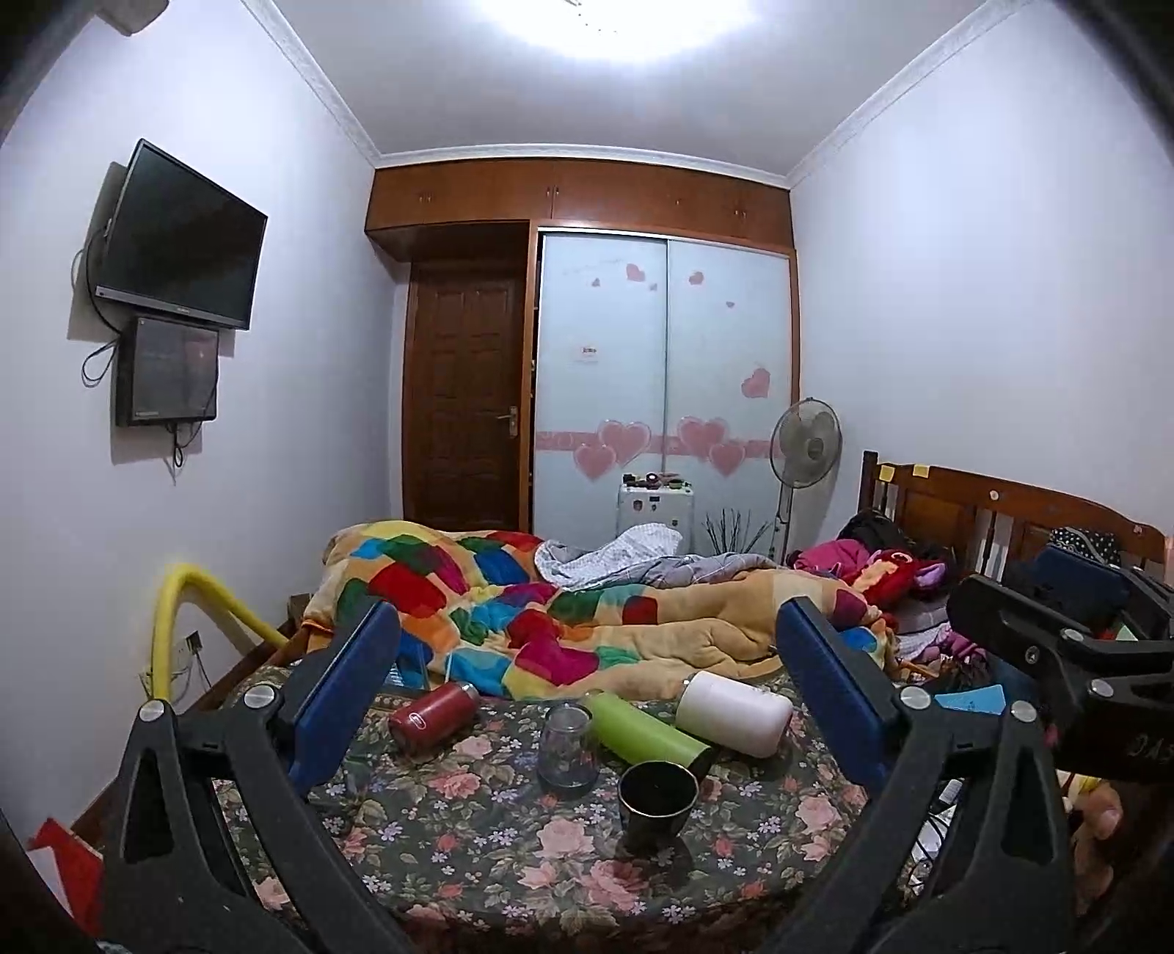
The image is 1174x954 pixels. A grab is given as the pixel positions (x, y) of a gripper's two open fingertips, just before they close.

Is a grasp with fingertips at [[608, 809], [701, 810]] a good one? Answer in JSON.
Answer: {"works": true}

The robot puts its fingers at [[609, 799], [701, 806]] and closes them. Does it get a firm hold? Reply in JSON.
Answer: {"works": true}

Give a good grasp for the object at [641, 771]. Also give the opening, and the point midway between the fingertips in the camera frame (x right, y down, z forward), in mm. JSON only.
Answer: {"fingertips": [[607, 798], [703, 809]], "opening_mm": 90, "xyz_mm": [60, 303, 327]}

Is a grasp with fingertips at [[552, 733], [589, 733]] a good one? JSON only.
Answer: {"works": false, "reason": "too_narrow"}

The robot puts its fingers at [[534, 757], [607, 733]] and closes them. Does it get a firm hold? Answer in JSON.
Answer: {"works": true}

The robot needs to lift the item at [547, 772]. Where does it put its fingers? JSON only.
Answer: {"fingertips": [[531, 741], [605, 741]]}

